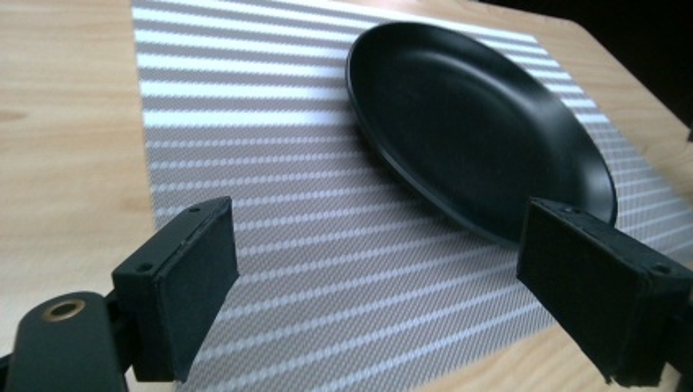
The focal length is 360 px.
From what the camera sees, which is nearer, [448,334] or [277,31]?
[448,334]

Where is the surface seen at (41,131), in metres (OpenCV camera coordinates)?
(-0.134, -0.029, 0.155)

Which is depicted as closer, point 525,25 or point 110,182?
point 110,182

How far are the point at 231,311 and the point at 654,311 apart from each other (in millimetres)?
133

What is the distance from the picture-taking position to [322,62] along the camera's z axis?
0.839 feet

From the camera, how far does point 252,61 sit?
0.753 ft

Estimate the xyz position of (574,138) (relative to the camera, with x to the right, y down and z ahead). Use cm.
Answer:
(18.3, -4.7, 28.4)

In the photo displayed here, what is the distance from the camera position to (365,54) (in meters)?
0.242

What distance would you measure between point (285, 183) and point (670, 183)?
0.402 metres

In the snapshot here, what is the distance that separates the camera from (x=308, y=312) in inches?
6.09

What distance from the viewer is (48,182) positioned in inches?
5.70

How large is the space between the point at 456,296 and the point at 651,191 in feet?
0.916

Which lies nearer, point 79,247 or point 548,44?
point 79,247

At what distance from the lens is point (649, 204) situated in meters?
0.318

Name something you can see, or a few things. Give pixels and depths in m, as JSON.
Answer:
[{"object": "plate", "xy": [481, 123], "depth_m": 0.279}]

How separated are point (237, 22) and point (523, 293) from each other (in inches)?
10.08

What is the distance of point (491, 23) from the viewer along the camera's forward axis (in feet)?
1.381

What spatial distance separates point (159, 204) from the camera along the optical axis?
156mm
